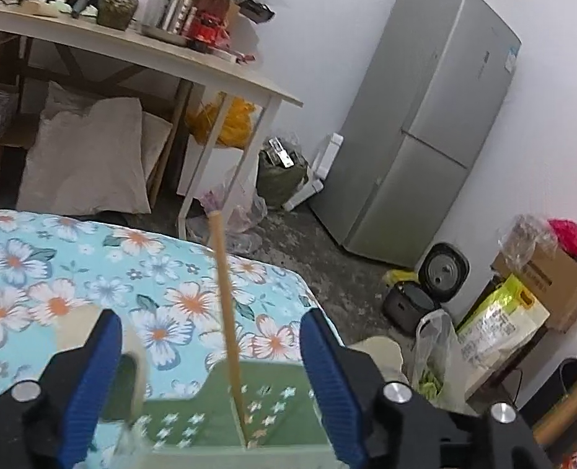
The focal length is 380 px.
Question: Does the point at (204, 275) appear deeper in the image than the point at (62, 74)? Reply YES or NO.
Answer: NO

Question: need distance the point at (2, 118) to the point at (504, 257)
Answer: Around 1.98 meters, point to point.

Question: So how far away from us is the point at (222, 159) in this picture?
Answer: Estimated at 1.64 meters.

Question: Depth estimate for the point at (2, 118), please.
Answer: About 0.83 meters.

